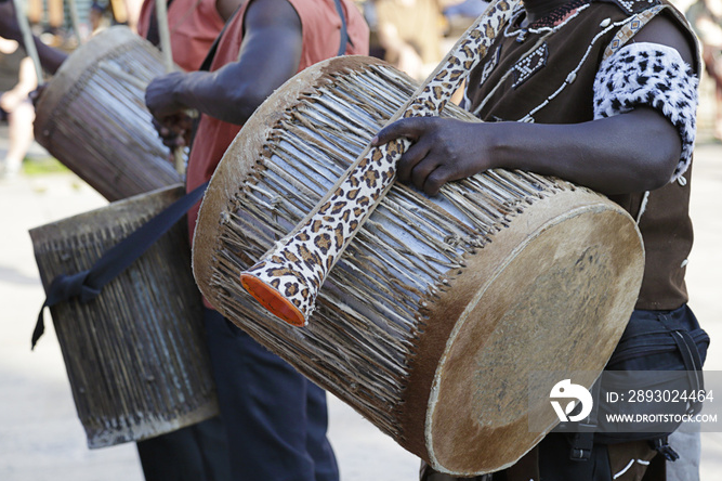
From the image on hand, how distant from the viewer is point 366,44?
4829 millimetres

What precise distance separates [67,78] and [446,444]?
264cm

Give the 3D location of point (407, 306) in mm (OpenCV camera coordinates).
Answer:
(66, 94, 2443)

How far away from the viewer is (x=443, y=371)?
2.42 meters

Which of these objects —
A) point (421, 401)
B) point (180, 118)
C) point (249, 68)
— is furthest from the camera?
point (180, 118)

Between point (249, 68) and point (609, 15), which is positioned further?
point (249, 68)

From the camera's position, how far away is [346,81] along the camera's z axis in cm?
285

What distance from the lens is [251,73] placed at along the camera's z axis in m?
3.82

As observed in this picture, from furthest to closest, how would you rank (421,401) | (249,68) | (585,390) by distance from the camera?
(249,68), (585,390), (421,401)

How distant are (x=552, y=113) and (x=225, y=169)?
570 mm

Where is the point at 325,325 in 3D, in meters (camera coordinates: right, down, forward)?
(-0.05, 0.13, 2.63)

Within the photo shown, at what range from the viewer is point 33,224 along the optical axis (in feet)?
42.8

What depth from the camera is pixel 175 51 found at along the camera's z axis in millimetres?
5113

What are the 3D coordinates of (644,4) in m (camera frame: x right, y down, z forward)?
(0.46, -0.38, 2.78)

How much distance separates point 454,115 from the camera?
2653 mm

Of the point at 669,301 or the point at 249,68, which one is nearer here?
the point at 669,301

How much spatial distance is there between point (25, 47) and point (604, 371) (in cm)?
306

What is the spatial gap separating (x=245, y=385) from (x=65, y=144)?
3.87 ft

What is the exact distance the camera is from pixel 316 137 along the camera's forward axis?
8.97 feet

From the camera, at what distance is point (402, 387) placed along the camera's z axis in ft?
8.21

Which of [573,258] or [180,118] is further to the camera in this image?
[180,118]

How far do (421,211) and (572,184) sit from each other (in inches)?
9.3

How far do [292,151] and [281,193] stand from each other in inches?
3.7
